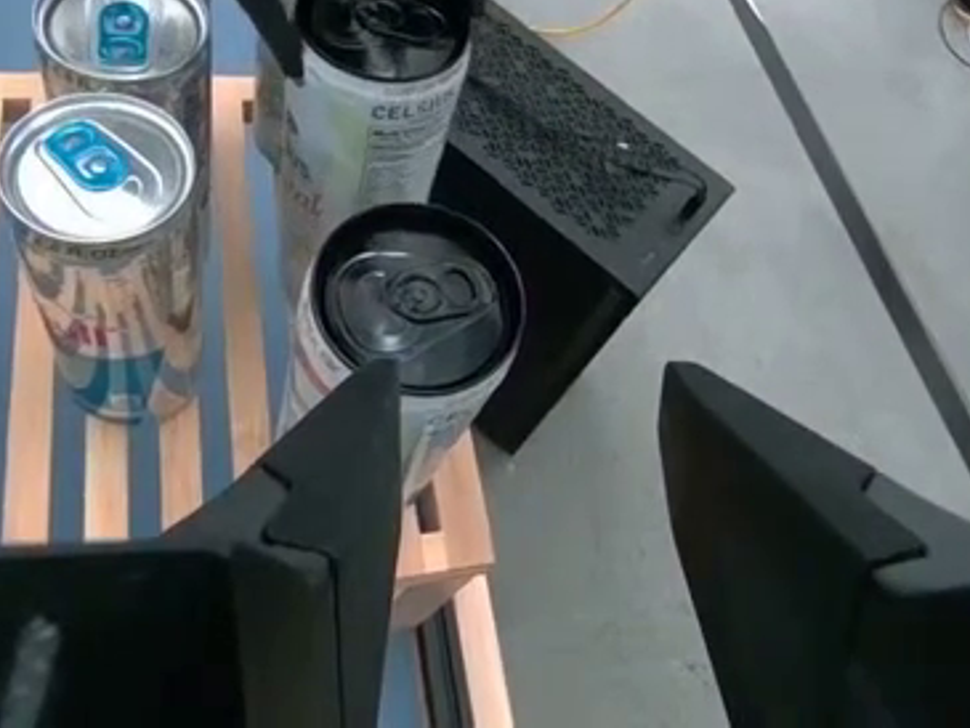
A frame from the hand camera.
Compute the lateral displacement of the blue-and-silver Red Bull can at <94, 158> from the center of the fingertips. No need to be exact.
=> Should be 11 centimetres left.
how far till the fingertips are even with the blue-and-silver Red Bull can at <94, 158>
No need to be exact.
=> I'd say 14 centimetres.
